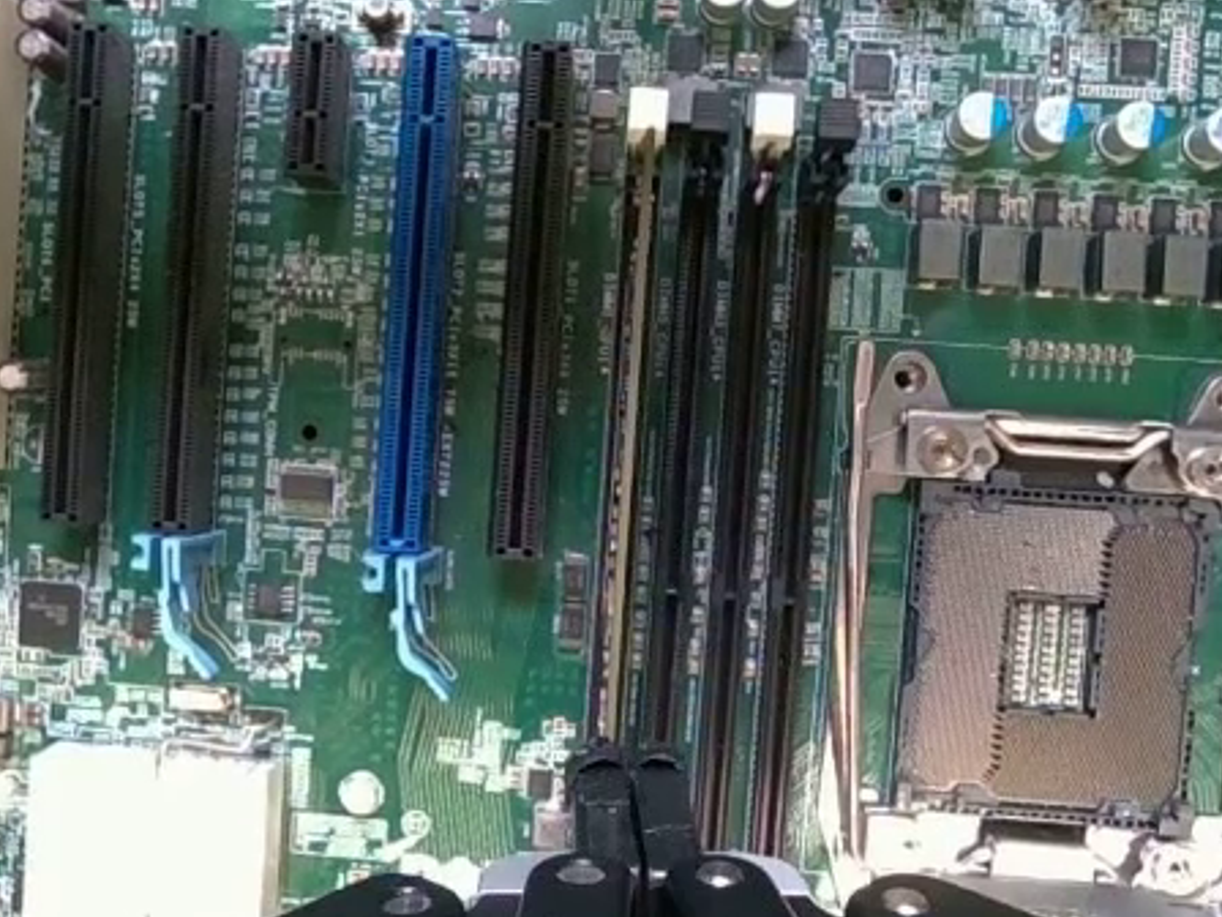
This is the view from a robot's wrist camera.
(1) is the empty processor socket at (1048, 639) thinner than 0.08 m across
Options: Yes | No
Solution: Yes
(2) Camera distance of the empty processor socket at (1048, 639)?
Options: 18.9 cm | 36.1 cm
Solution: 18.9 cm
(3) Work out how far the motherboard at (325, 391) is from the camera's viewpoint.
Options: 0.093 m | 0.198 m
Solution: 0.198 m
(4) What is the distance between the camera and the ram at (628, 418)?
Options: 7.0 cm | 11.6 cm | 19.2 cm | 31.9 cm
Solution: 19.2 cm
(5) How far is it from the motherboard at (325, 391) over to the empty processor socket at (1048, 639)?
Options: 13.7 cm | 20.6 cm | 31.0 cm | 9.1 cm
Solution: 13.7 cm
